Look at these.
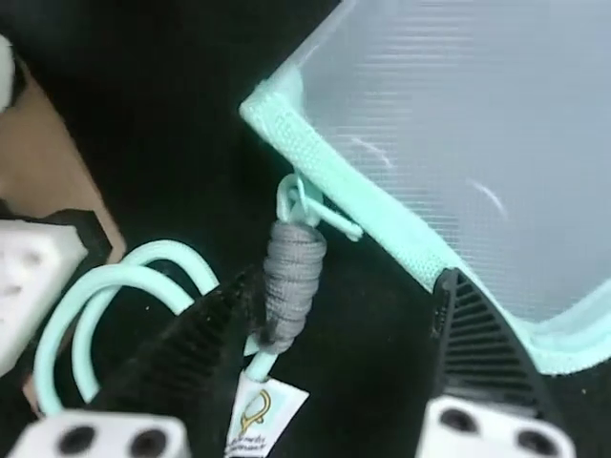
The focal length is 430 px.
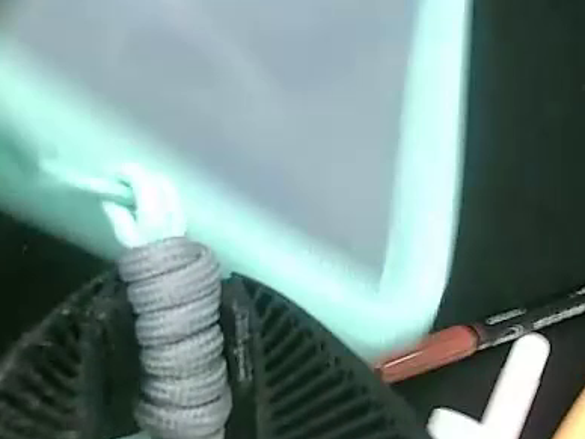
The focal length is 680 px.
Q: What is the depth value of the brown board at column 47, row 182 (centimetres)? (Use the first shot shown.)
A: The camera is 12.6 cm from the brown board at column 47, row 182.
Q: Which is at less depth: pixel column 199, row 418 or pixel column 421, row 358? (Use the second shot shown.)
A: Pixel column 199, row 418 is closer.
